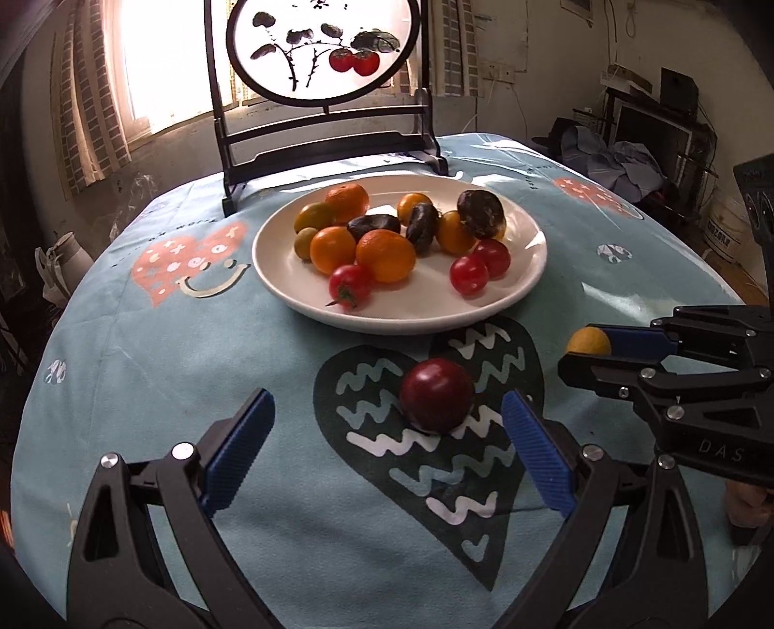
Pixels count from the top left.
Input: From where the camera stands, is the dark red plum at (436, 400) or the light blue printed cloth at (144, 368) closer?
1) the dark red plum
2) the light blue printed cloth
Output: 1) the dark red plum
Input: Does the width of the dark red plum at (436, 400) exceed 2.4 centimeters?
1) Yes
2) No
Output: 1) Yes
